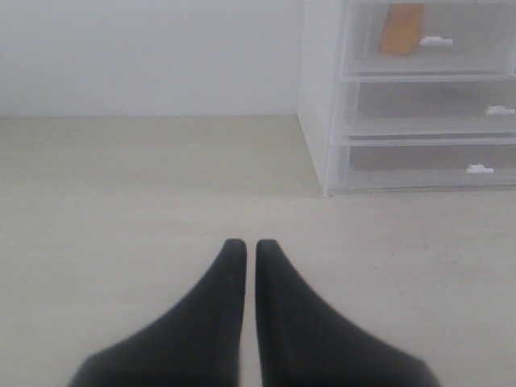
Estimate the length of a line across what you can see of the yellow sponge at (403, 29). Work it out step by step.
Physical size ≈ 3.8 cm
Edge pixels: (384, 28), (422, 31)
Size in the image = √((422 − 384)² + (31 − 28)²) = 38 px
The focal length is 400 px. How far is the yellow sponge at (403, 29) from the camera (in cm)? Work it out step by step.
Depth = focal length × physical size ÷ size in the image = 400 × 3.8 ÷ 38 = 40.0 cm
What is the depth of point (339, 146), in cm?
46.0
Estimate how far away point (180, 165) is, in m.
0.560
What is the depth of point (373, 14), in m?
0.377
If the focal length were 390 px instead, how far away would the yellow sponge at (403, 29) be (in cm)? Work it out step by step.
Depth = focal length × physical size ÷ size in the image = 390 × 3.8 ÷ 38 = 39.0 cm
